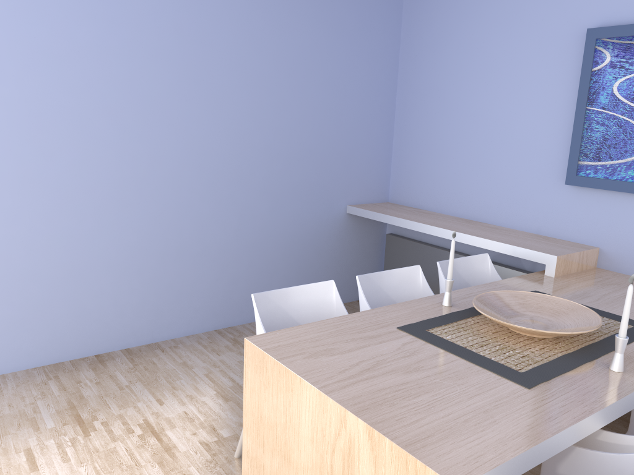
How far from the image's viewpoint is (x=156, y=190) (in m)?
3.48

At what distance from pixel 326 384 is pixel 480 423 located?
466 mm

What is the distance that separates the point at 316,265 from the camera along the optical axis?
172 inches

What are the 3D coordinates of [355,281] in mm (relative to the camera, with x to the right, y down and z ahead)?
(329, 371, 4669)

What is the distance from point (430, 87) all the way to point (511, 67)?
71cm

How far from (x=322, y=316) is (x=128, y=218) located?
1553mm

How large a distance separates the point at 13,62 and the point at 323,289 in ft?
6.66

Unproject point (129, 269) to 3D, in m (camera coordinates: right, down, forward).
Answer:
(-1.19, 0.20, 3.48)

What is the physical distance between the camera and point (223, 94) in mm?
3618

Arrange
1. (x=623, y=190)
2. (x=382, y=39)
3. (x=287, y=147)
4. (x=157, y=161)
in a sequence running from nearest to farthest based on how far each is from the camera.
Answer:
(x=623, y=190)
(x=157, y=161)
(x=287, y=147)
(x=382, y=39)

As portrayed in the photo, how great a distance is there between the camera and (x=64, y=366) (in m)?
3.29

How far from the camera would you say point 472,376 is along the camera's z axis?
5.92ft

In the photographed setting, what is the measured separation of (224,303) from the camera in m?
3.95

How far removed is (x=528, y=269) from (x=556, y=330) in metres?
1.56

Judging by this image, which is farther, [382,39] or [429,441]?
[382,39]

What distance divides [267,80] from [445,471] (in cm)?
305

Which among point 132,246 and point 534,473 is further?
point 132,246

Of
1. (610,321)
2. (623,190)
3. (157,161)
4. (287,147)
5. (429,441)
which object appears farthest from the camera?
(287,147)

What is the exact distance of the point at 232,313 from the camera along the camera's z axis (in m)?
4.00

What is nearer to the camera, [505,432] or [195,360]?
[505,432]

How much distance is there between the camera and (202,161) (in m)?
3.63

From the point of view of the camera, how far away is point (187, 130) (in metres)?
3.52

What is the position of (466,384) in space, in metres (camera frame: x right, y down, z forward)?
(0.48, 0.47, 1.75)
